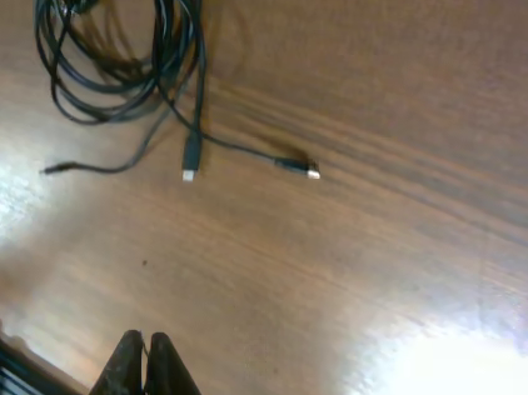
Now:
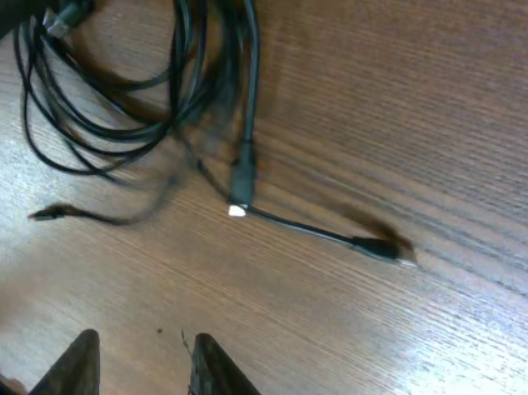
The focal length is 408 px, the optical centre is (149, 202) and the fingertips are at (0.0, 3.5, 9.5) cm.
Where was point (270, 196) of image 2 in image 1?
[222, 134]
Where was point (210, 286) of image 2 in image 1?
[184, 216]
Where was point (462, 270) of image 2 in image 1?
[352, 176]
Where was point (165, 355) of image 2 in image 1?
[149, 285]
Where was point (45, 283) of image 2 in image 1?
[51, 234]
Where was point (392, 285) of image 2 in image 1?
[310, 194]
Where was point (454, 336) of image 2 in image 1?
[356, 230]
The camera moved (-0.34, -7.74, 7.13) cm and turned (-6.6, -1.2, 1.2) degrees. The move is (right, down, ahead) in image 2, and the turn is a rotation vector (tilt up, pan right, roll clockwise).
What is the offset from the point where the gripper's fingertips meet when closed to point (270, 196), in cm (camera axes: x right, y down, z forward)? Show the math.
Same point in image 1: (222, 134)
Lens distortion: small
Corrected for the turn = (222, 134) rotated by (6.6, 1.2, -1.2) degrees = (231, 82)
Disparity in y = 82 - 196 = -114 px
Pixels from centre = 82 - 202 = -120 px
Depth = (focal length × move down - pixels from centre × move ahead) / disparity = (408 × (-7.74) - (-120) × 7.13) / (-114) = (-3157.92 - (-855.6)) / (-114) = -2302.32 / (-114) = 20.2 cm
Right of the camera = (x - centre x) × depth / focal length = (270 - 149) × 20.2 / 408 = 6.0 cm
Down from the camera = (y - centre y) × depth / focal length = (196 - 202) × 20.2 / 408 = -0.3 cm
Offset = (right, down, depth) - fingertips = (6.0, -0.3, 20.2) - (0.0, 3.5, 9.5) = (6.0, -3.8, 10.7) cm
Between the fingers? no
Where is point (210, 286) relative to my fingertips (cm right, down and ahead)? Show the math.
Same point in image 1: (184, 216)
Lens distortion: small
Corrected for the turn = (184, 216) rotated by (6.6, 1.2, -1.2) degrees = (193, 168)
Disparity in y = 168 - 286 = -118 px
Pixels from centre = 168 - 202 = -34 px
Depth = (focal length × move down - pixels from centre × move ahead) / disparity = (408 × (-7.74) - (-34) × 7.13) / (-118) = (-3157.92 - (-242.42)) / (-118) = -2915.5 / (-118) = 24.7 cm
Right of the camera = (x - centre x) × depth / focal length = (210 - 149) × 24.7 / 408 = 3.7 cm
Down from the camera = (y - centre y) × depth / focal length = (286 - 202) × 24.7 / 408 = 5.1 cm
Offset = (right, down, depth) - fingertips = (3.7, 5.1, 24.7) - (0.0, 3.5, 9.5) = (3.7, 1.6, 15.2) cm
Between the fingers? no
